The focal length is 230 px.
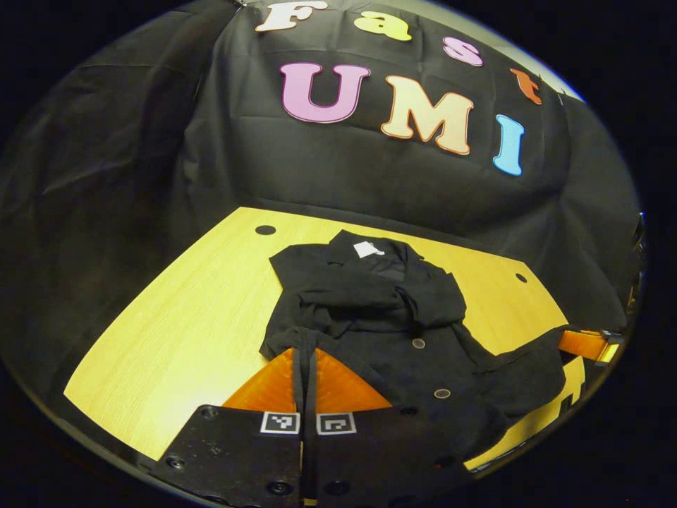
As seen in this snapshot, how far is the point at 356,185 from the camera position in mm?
765

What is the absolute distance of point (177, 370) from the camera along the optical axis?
0.182 m

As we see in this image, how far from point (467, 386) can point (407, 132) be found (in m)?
0.782

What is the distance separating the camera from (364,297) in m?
0.302

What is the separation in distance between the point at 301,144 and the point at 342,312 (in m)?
0.668

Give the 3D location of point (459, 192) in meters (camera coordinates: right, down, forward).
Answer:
(0.463, -0.259, 0.726)

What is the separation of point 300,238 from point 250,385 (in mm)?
474

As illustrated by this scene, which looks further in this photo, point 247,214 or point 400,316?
point 247,214

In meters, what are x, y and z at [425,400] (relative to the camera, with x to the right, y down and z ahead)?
(0.113, 0.196, 0.199)

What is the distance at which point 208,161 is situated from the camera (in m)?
0.698

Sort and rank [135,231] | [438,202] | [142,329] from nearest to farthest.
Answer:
[142,329] → [135,231] → [438,202]

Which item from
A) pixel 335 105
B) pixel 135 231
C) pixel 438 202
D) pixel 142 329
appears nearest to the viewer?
pixel 142 329

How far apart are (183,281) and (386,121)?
0.769 meters

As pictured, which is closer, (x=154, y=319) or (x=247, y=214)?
(x=154, y=319)

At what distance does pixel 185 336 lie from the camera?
0.229m

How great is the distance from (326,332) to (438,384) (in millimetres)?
178

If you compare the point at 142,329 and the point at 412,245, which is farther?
the point at 412,245

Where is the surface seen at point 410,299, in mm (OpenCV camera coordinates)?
(109, 75, 314)

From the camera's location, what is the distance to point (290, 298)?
29.9cm

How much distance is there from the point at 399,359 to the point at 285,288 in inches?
8.32

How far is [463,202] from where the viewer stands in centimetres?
74.6

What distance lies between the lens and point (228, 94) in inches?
22.01

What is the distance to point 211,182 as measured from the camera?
2.468ft
